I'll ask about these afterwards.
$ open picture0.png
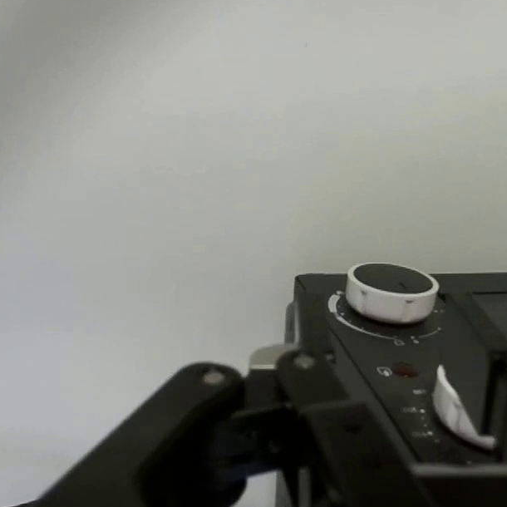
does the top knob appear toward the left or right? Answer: right
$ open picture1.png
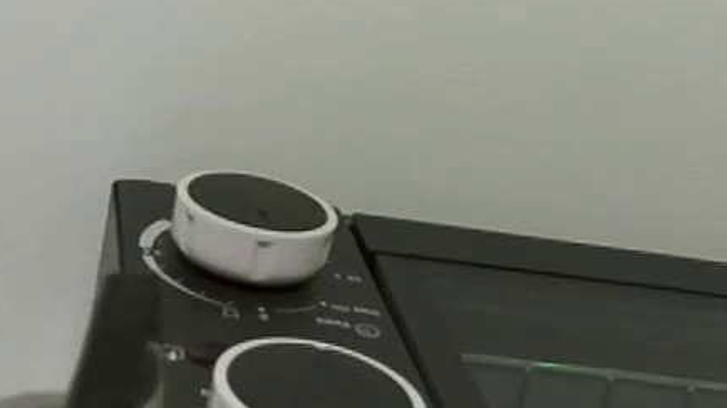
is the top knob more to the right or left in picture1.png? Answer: left
